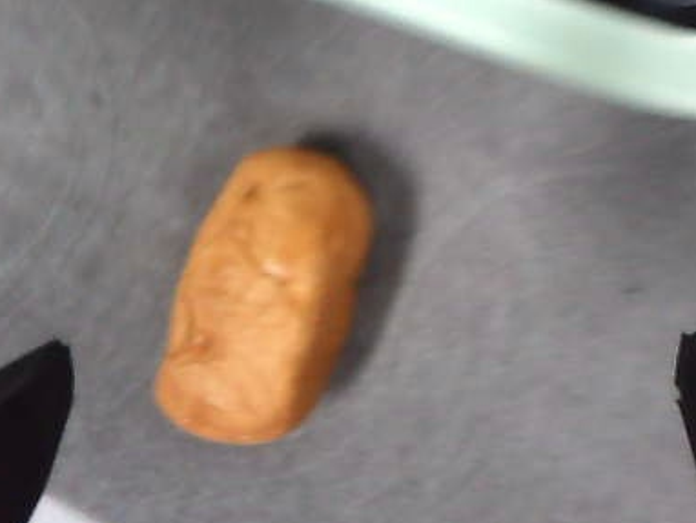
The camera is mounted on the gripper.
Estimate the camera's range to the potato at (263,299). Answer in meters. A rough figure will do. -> Around 0.24 m.
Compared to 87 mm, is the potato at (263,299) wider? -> Nope
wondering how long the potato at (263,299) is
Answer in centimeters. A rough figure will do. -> It measures roughly 9 cm.
